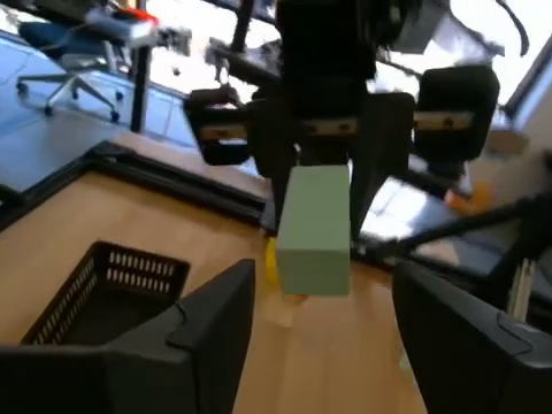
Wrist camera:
If the teal block at x=313, y=240 stays put, which way does the black basket at x=121, y=288 go to reach it, right or left?
Options: right | left
right
In the photo, which way is away from the black basket at x=121, y=288 for the gripper, vertically speaking?
Options: down | up
up
With the black basket at x=121, y=288 as the destination, does the teal block at x=313, y=240 travel closer to the camera or farther from the camera?
Options: closer | farther
farther
